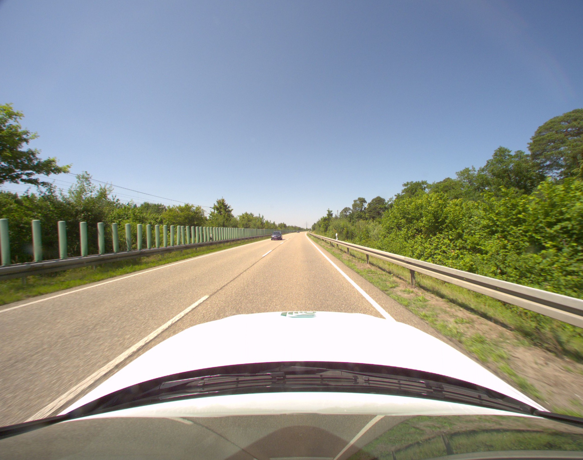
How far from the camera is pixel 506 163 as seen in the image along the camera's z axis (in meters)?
29.6

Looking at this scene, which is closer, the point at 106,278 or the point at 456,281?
the point at 456,281

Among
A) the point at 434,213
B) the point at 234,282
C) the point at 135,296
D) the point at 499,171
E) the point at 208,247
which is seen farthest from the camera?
the point at 499,171

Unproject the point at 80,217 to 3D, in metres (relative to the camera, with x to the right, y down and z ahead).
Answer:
(-11.23, -0.56, 11.41)

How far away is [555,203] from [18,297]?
13.2 meters

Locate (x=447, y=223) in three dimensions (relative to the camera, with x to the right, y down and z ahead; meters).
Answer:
(6.80, -0.25, 9.75)

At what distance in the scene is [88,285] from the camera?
6.41 meters

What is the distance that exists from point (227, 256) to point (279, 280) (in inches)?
303

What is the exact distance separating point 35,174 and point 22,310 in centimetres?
756

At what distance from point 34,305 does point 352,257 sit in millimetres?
12149

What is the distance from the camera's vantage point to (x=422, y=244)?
36.6 feet

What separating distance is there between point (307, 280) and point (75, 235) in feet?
39.5

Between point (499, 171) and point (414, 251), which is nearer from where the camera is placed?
point (414, 251)

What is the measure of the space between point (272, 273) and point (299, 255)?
5881 millimetres

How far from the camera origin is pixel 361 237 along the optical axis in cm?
2880

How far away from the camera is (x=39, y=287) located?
223 inches

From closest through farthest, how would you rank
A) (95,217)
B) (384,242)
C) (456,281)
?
(456,281) → (95,217) → (384,242)

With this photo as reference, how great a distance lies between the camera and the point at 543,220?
5599mm

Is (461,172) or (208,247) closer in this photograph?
(208,247)

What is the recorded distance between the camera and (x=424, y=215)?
10304 millimetres

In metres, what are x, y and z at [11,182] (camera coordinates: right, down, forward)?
(-10.74, -1.72, 8.25)

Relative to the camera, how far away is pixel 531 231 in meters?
5.94

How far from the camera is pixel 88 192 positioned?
11105mm
